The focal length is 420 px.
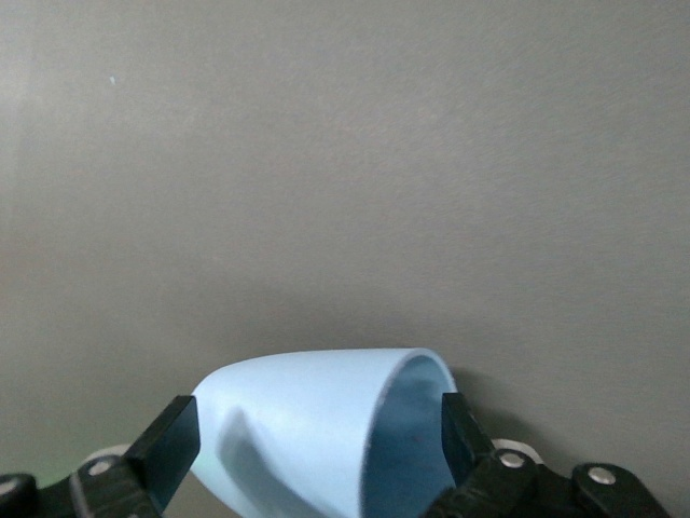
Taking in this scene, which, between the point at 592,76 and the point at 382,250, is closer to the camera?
the point at 592,76

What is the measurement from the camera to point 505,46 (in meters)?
0.171

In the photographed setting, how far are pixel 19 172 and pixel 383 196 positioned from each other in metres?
0.378

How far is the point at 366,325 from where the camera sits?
0.200 metres

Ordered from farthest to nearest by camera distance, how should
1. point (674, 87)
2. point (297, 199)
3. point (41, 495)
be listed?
point (297, 199)
point (674, 87)
point (41, 495)

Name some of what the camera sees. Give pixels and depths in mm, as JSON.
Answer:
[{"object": "tipped cup", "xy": [325, 426], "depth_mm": 128}]

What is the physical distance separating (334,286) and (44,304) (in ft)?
0.971

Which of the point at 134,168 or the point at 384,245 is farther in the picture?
the point at 134,168

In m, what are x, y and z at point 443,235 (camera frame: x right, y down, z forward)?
(0.041, -0.012, 0.182)

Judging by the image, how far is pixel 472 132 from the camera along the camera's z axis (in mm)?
177

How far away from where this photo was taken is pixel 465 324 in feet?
0.577

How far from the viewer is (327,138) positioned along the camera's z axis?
214 mm

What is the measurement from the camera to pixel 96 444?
0.313 metres

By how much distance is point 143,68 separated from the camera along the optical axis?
29.6 centimetres

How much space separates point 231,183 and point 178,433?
155 millimetres

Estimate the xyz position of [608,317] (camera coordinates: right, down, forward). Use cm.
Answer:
(9.4, 2.0, 15.0)

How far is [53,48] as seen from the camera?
0.360 meters

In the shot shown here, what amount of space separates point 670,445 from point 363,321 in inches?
4.83
